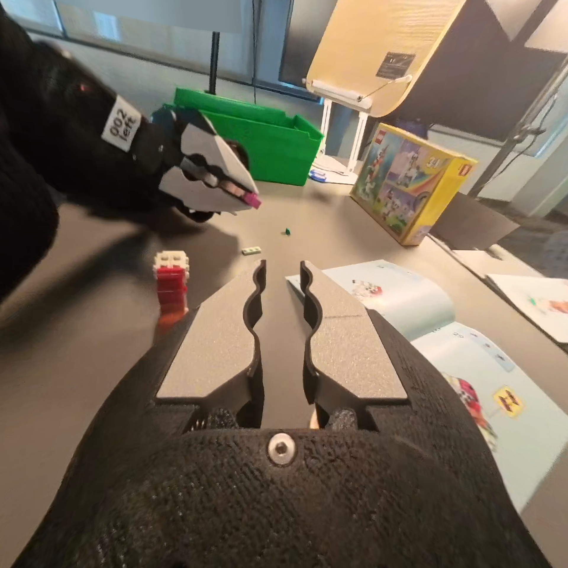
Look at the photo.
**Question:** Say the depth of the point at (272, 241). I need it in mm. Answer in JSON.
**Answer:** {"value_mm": 335}

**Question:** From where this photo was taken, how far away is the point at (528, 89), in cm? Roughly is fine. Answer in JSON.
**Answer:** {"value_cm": 150}

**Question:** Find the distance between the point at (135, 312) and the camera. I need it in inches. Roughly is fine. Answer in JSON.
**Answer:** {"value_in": 8}

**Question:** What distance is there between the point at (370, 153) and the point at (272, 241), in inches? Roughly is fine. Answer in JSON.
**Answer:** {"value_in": 12}

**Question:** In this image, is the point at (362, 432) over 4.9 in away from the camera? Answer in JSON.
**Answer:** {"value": false}

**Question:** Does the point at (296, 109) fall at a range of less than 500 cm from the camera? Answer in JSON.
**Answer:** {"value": true}

